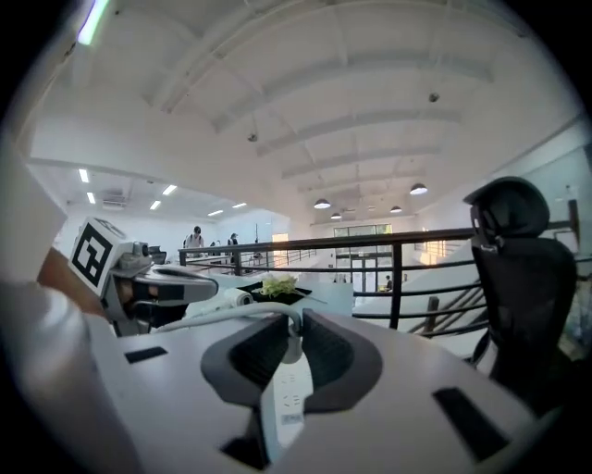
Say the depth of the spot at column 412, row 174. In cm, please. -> 424.5 cm from the camera.
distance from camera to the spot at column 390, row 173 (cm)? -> Close to 464.1 cm.
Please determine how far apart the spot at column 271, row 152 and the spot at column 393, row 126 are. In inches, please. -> About 132.2 in.
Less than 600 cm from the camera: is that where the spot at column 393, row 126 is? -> Yes.
